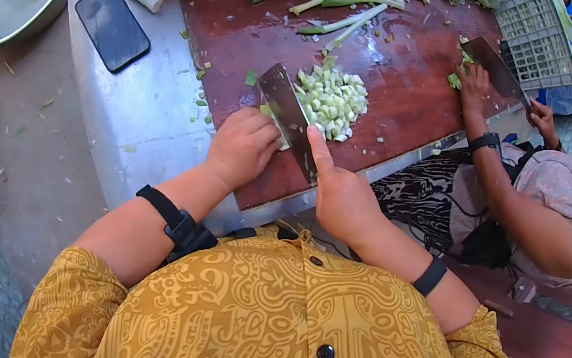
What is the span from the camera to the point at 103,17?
30.6cm

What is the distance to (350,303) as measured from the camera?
180 millimetres

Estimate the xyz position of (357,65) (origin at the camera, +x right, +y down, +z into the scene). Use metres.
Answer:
(0.133, -0.197, 0.454)

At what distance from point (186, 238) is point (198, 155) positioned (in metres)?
0.131

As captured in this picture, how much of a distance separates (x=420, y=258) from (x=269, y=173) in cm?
24.8

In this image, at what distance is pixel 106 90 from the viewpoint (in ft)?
1.094

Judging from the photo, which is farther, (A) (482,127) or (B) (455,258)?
(B) (455,258)

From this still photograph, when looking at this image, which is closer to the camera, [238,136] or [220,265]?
[220,265]

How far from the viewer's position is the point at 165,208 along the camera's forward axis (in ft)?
0.935

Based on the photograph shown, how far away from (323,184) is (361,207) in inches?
2.00

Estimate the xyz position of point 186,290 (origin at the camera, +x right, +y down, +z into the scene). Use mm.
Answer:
(-63, 74, 162)

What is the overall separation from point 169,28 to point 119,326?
409 millimetres

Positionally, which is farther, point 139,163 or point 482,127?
point 482,127

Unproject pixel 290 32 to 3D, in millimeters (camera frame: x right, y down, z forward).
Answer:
(15, -239, 411)

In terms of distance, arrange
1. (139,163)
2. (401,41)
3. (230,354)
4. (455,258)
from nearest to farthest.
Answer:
(230,354) → (139,163) → (401,41) → (455,258)

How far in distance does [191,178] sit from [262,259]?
0.166 metres

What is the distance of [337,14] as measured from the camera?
1.430 ft

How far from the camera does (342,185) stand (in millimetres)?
311

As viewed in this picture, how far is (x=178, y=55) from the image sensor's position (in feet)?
1.203

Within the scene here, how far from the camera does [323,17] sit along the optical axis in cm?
42.6

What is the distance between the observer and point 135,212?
0.260m

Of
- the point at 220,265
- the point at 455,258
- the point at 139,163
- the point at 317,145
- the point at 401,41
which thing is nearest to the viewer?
the point at 220,265

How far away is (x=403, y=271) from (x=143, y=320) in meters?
0.257
